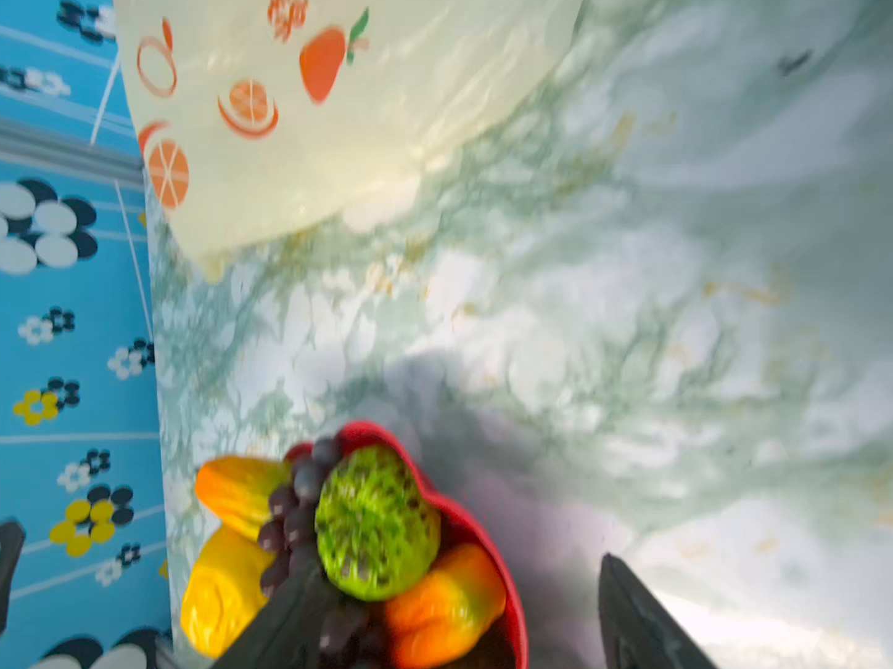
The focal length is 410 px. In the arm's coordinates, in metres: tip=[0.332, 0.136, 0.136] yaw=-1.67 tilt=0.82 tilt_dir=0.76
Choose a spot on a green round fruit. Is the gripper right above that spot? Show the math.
Green round fruit: pixel (377, 527)
Where the gripper would land: (623, 468)
Offset right in the image ~ -0.097 m
Offset up in the image ~ -0.029 m
Image right, in the arm's axes = (cos(yaw), sin(yaw)) = (cos(-1.67), sin(-1.67)) = (-0.099, -0.995)
Image up, in the arm's axes = (-sin(yaw), cos(yaw)) = (0.995, -0.099)
Move = offset right * image right + offset up * image up = -0.097 * (-0.099, -0.995) + (-0.029) * (0.995, -0.099) = (-0.019, 0.099) m
New position = tip + move = (0.332, 0.136) + (-0.019, 0.099) = (0.313, 0.235) m
Length of the move = sqrt((-0.019)**2 + 0.099**2) = 0.101 m
Lined up (within 0.02 m)? 0.101 >= 0.02, so no
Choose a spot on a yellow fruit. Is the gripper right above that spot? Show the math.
Yellow fruit: pixel (225, 600)
Where the gripper would land: (623, 468)
Offset right in the image ~ -0.204 m
Offset up in the image ~ -0.087 m
Image right, in the arm's axes = (cos(yaw), sin(yaw)) = (cos(-1.67), sin(-1.67)) = (-0.099, -0.995)
Image up, in the arm's axes = (-sin(yaw), cos(yaw)) = (0.995, -0.099)
Move = offset right * image right + offset up * image up = -0.204 * (-0.099, -0.995) + (-0.087) * (0.995, -0.099) = (-0.066, 0.212) m
New position = tip + move = (0.332, 0.136) + (-0.066, 0.212) = (0.266, 0.348) m
Length of the move = sqrt((-0.066)**2 + 0.212**2) = 0.222 m
Lined up (within 0.02 m)? 0.222 >= 0.02, so no
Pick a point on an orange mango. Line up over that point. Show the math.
Orange mango: pixel (439, 619)
Where the gripper would land: (623, 468)
Offset right in the image ~ -0.077 m
Offset up in the image ~ -0.074 m
Image right, in the arm's axes = (cos(yaw), sin(yaw)) = (cos(-1.67), sin(-1.67)) = (-0.099, -0.995)
Image up, in the arm's axes = (-sin(yaw), cos(yaw)) = (0.995, -0.099)
Move = offset right * image right + offset up * image up = -0.077 * (-0.099, -0.995) + (-0.074) * (0.995, -0.099) = (-0.066, 0.084) m
New position = tip + move = (0.332, 0.136) + (-0.066, 0.084) = (0.266, 0.220) m
Length of the move = sqrt((-0.066)**2 + 0.084**2) = 0.107 m
Lined up before the move (within 0.02 m)? 0.107 >= 0.02, so no
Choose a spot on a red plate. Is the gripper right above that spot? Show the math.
Red plate: pixel (361, 434)
Where the gripper would land: (623, 468)
Offset right in the image ~ -0.129 m
Offset up in the image ~ 0.008 m
Image right, in the arm's axes = (cos(yaw), sin(yaw)) = (cos(-1.67), sin(-1.67)) = (-0.099, -0.995)
Image up, in the arm's axes = (-sin(yaw), cos(yaw)) = (0.995, -0.099)
Move = offset right * image right + offset up * image up = -0.129 * (-0.099, -0.995) + 0.008 * (0.995, -0.099) = (0.021, 0.128) m
New position = tip + move = (0.332, 0.136) + (0.021, 0.128) = (0.353, 0.264) m
Length of the move = sqrt(0.021**2 + 0.128**2) = 0.130 m
Lined up (within 0.02 m)? 0.130 >= 0.02, so no
